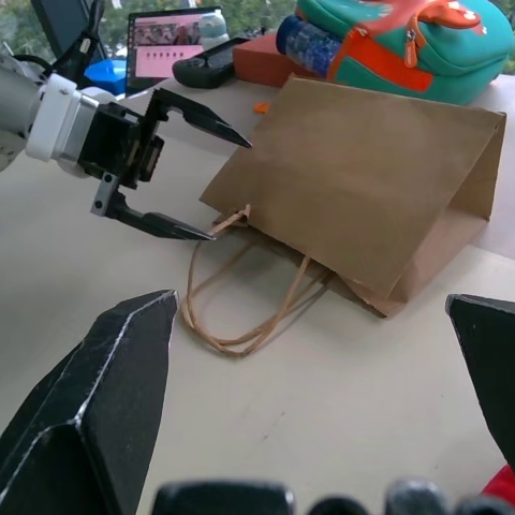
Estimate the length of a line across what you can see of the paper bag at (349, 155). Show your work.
Actual span ≈ 20.6 cm
Endpoints: (273, 105), (473, 237)
Span in the image = √((473 − 273)² + (237 − 105)²) = 240 px
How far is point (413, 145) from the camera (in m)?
0.302
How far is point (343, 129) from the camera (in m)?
0.336
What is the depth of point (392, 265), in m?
0.274
